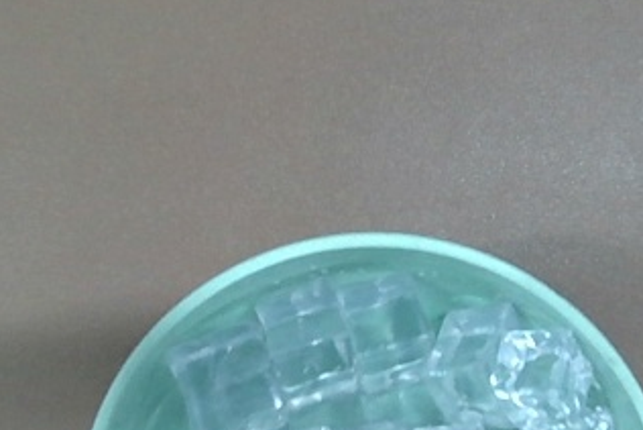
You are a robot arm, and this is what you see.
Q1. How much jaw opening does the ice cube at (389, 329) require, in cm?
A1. 1.9 cm wide.

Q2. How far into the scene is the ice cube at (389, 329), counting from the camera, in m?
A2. Roughly 0.189 m.

